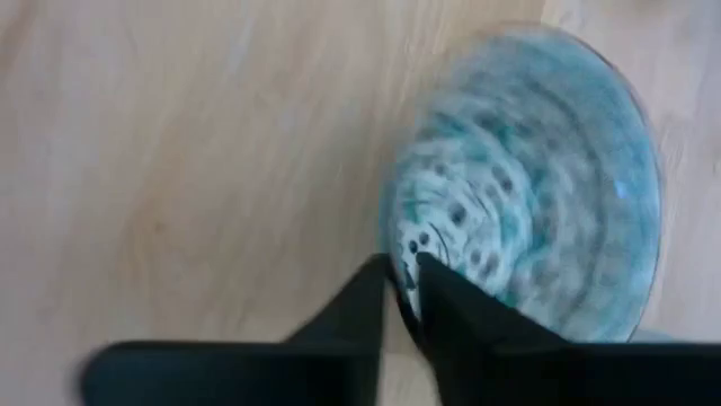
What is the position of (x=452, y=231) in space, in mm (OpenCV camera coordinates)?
(36, 11, 144)

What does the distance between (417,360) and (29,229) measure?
0.150 metres

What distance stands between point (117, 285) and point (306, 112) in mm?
91

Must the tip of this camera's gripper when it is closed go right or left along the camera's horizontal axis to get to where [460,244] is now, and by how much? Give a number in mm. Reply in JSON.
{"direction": "right", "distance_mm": 28}

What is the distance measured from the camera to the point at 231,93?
0.445ft

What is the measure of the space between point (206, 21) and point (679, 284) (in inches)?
11.99

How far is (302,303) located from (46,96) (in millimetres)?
110

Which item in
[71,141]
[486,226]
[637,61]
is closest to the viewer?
[71,141]

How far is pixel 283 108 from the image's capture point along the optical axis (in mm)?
142

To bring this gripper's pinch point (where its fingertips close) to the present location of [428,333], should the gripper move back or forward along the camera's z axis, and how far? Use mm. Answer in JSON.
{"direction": "back", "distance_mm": 19}

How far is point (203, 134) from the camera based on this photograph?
132 millimetres

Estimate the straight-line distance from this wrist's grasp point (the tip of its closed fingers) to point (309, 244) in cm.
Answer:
4.8

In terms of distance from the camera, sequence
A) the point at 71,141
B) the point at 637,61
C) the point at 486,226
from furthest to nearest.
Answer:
the point at 637,61 > the point at 486,226 > the point at 71,141

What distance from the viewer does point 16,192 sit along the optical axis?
0.111 m

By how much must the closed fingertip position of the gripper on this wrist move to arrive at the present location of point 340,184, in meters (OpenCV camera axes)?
(-0.019, -0.027, 0.041)

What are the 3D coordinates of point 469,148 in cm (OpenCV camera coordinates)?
(4.4, -2.3, 14.9)

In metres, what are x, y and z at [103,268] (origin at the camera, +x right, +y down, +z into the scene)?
(-0.085, 0.021, 0.119)

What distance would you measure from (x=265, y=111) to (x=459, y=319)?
0.106m

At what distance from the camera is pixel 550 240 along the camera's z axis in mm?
157

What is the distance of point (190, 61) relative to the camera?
131 mm

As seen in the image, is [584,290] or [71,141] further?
[584,290]

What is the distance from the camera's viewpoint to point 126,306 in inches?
4.78

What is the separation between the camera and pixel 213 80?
0.133 metres

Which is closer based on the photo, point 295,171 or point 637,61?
point 295,171

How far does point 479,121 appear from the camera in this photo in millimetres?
151

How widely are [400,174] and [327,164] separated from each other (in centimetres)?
3.0
